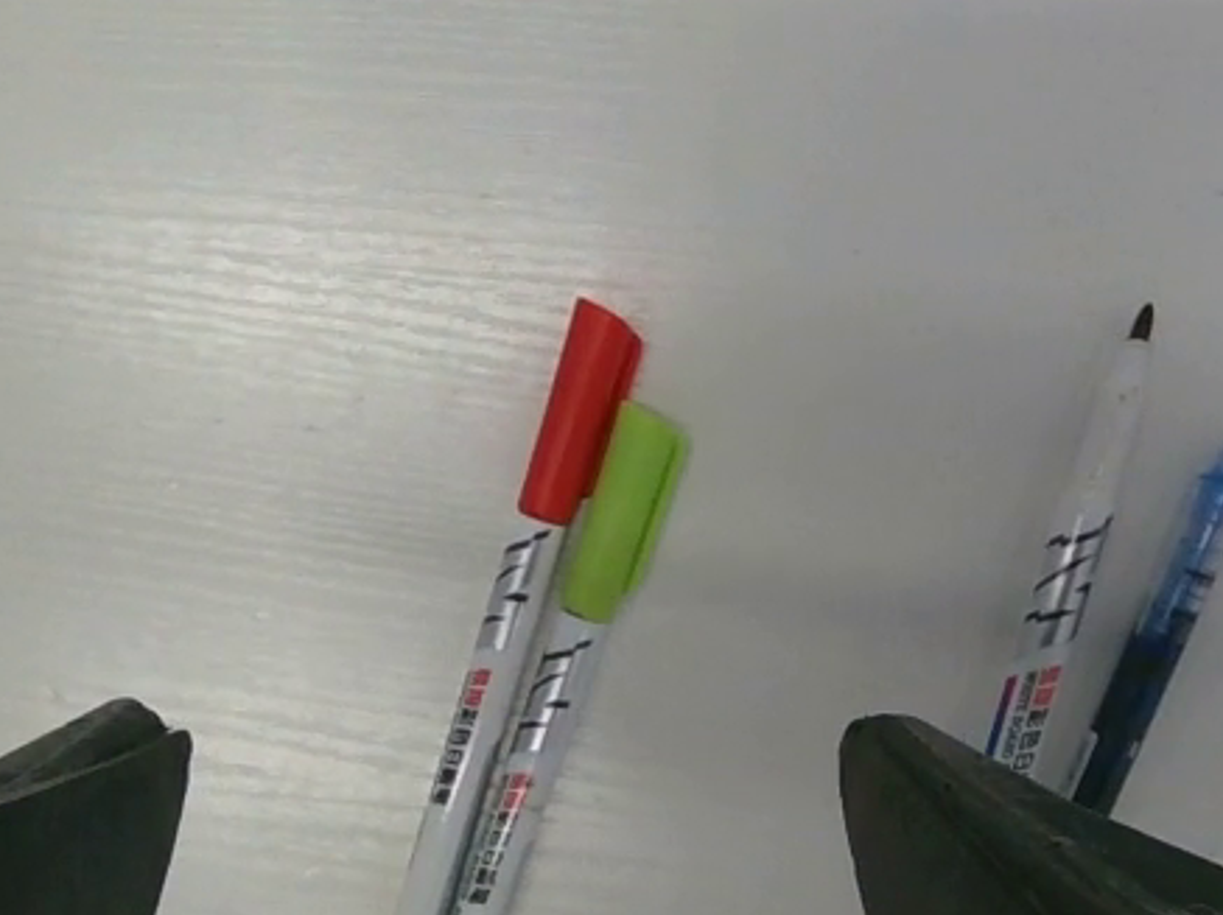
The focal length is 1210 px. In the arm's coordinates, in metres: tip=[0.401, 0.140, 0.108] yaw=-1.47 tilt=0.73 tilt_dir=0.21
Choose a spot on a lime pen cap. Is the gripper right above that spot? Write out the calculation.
Lime pen cap: at (622, 521)
Going straight down, the gripper lands at: (558, 609)
Gap right in the image ≈ 0.012 m
Gap up in the image ≈ 0.018 m
Image right, in the arm's axes = (cos(yaw), sin(yaw)) = (cos(-1.47), sin(-1.47)) = (0.101, -0.995)
Image up, in the arm's axes = (-sin(yaw), cos(yaw)) = (0.995, 0.101)
Move = gap right · image right + gap up · image up = 0.012 · (0.101, -0.995) + 0.018 · (0.995, 0.101) = (0.019, -0.010) m
Target = tip + move = (0.401, 0.140) + (0.019, -0.010) = (0.420, 0.130) m
Distance to move = √(0.019² + (-0.010)²) = 0.021 m
Lined up (within 0.02 m)? 0.021 ≥ 0.02, so no
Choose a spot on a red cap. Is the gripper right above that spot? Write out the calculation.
Red cap: at (600, 348)
Going straight down, the gripper lands at: (558, 609)
Gap right in the image ≈ 0.007 m
Gap up in the image ≈ 0.050 m
Image right, in the arm's axes = (cos(yaw), sin(yaw)) = (cos(-1.47), sin(-1.47)) = (0.101, -0.995)
Image up, in the arm's axes = (-sin(yaw), cos(yaw)) = (0.995, 0.101)
Move = gap right · image right + gap up · image up = 0.007 · (0.101, -0.995) + 0.050 · (0.995, 0.101) = (0.050, -0.002) m
Target = tip + move = (0.401, 0.140) + (0.050, -0.002) = (0.451, 0.138) m
Distance to move = √(0.050² + (-0.002)²) = 0.050 m
Lined up (within 0.02 m)? 0.050 ≥ 0.02, so no
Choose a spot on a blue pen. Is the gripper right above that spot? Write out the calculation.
Blue pen: at (1160, 639)
Going straight down, the gripper lands at: (558, 609)
Gap right in the image ≈ 0.112 m
Gap up in the image ≈ -0.003 m
Image right, in the arm's axes = (cos(yaw), sin(yaw)) = (cos(-1.47), sin(-1.47)) = (0.101, -0.995)
Image up, in the arm's axes = (-sin(yaw), cos(yaw)) = (0.995, 0.101)
Move = gap right · image right + gap up · image up = 0.112 · (0.101, -0.995) + (-0.003) · (0.995, 0.101) = (0.008, -0.112) m
Target = tip + move = (0.401, 0.140) + (0.008, -0.112) = (0.409, 0.028) m
Distance to move = √(0.008² + (-0.112)²) = 0.112 m
Lined up (within 0.02 m)? 0.112 ≥ 0.02, so no
